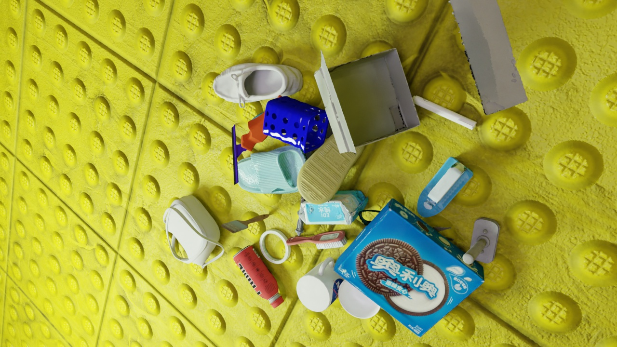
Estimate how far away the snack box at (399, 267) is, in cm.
91.4
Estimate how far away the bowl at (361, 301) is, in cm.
102.6
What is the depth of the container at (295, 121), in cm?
94.6
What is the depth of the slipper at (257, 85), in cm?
105.6
